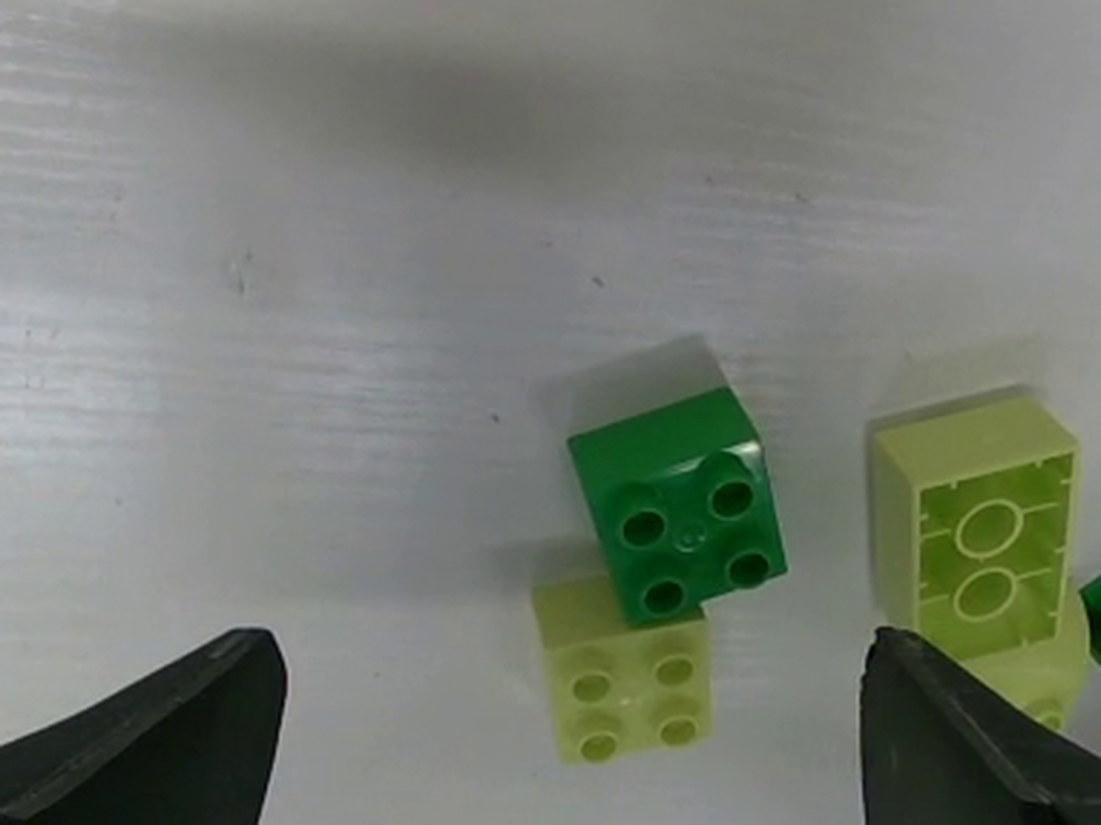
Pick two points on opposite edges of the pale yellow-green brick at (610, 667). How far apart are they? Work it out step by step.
Real size ≈ 3.1 cm
Edge pixels: (549, 678), (707, 650)
Size in pixels = √((707 − 549)² + (678 − 650)²) = 160 px
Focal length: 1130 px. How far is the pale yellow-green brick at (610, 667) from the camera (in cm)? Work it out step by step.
Depth = focal length × real size / size in pixels = 1130 × 3.1 / 160 = 21.9 cm
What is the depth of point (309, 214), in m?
0.17
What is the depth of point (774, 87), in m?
0.18
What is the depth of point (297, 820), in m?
0.25
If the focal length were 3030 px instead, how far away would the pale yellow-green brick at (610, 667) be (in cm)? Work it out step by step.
Depth = focal length × real size / size in pixels = 3030 × 3.1 / 160 = 58.7 cm
